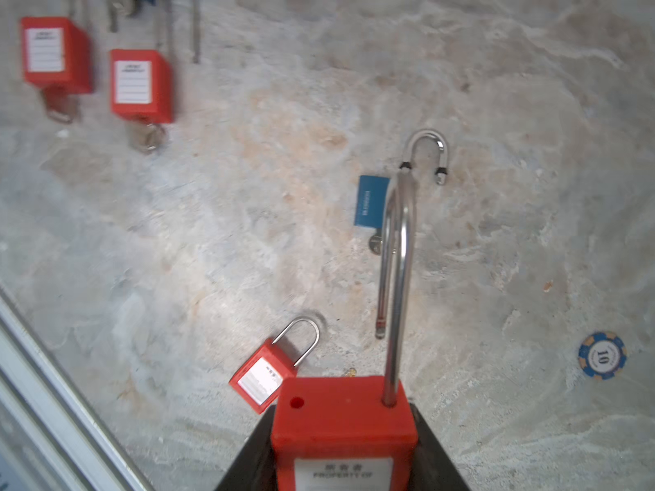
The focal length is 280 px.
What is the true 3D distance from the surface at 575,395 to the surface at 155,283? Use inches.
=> approx. 15.6 inches
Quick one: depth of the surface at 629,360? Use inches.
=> approx. 9.3 inches
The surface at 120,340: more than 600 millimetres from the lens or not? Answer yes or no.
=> no
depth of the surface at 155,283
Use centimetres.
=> approx. 25.3 centimetres
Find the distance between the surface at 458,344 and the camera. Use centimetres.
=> approx. 24.3 centimetres
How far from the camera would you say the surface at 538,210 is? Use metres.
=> approx. 0.239 metres
